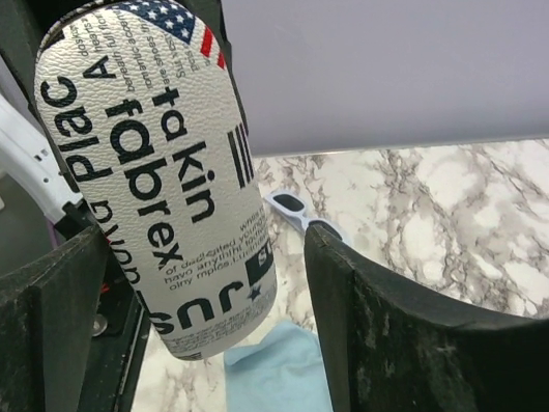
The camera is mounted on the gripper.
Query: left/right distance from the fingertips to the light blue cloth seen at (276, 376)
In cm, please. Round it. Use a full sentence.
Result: The lateral offset of the light blue cloth seen at (276, 376) from the gripper fingertips is 6 cm right.
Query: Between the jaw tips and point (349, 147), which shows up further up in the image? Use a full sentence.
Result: Point (349, 147) is further up in the image.
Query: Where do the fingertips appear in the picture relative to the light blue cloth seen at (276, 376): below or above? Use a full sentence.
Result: In the picture, the fingertips are above the light blue cloth seen at (276, 376).
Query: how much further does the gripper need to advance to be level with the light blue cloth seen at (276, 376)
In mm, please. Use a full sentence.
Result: Depth-wise, along the approach, the light blue cloth seen at (276, 376) lies in front of the fingers by 40 mm.
